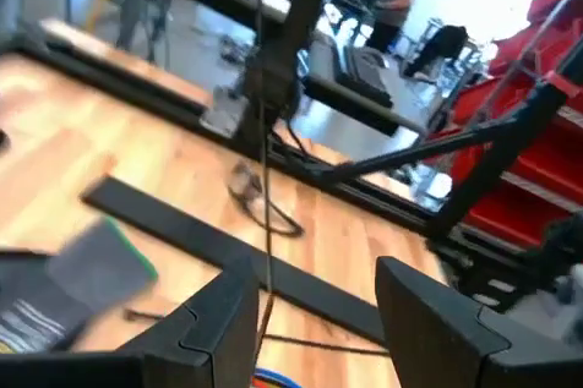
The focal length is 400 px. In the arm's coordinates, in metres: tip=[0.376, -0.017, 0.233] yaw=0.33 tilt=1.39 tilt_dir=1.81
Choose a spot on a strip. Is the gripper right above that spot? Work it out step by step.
Strip: pixel (114, 197)
Where the gripper would land: below the picture
Error right in the picture ≈ -0.115 m
Error up in the picture ≈ 0.294 m
Picture right, in the arm's axes = (cos(yaw), sin(yaw)) = (cos(0.33), sin(0.33)) = (0.946, 0.324)
Picture up, in the arm's axes = (-sin(yaw), cos(yaw)) = (-0.324, 0.946)
Move = error right × picture right + error up × picture up = -0.115 × (0.946, 0.324) + 0.294 × (-0.324, 0.946) = (-0.204, 0.241) m
Target = tip + move = (0.376, -0.017) + (-0.204, 0.241) = (0.172, 0.224) m
Distance to move = √((-0.204)² + 0.241²) = 0.316 m
Lined up (within 0.02 m)? 0.316 ≥ 0.02, so no
